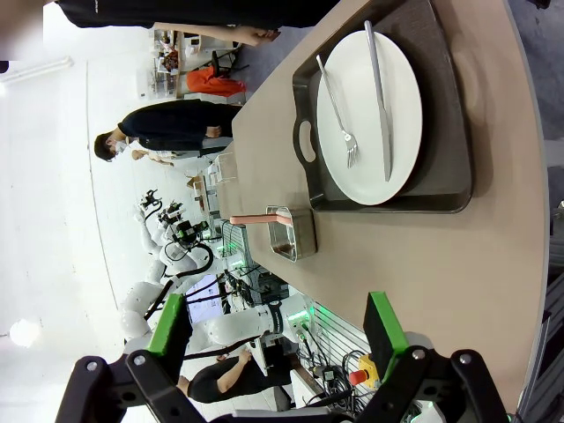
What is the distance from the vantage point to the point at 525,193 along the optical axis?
9.79 inches

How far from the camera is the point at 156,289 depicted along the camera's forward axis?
4.090 ft

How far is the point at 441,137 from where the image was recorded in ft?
1.115

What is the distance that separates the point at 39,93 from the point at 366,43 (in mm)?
5699

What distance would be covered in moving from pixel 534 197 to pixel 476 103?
118 mm

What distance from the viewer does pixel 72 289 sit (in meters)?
4.014

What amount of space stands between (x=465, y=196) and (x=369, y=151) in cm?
18.4

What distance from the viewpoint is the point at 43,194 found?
12.912 feet

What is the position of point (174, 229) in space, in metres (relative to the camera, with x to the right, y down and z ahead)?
(-0.451, 0.053, 1.271)

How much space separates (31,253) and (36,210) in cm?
67.0

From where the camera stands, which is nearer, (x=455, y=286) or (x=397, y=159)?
(x=455, y=286)

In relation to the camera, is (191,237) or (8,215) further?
(8,215)

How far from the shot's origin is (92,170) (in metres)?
4.284

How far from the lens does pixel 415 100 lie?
1.121 feet

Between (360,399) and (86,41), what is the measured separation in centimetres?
585.0

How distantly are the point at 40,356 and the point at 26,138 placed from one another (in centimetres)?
346.1

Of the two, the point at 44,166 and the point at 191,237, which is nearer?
the point at 191,237

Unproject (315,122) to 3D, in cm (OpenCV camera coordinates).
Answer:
(6.6, -18.8, 61.8)

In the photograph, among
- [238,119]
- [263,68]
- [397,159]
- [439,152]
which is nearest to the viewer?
[439,152]

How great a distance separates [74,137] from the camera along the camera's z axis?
416.4 cm

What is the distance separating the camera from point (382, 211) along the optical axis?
0.445m

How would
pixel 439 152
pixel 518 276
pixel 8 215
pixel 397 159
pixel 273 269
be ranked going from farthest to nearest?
pixel 8 215
pixel 273 269
pixel 397 159
pixel 439 152
pixel 518 276

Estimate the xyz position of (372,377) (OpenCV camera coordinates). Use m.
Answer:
(0.232, 0.417, 0.735)
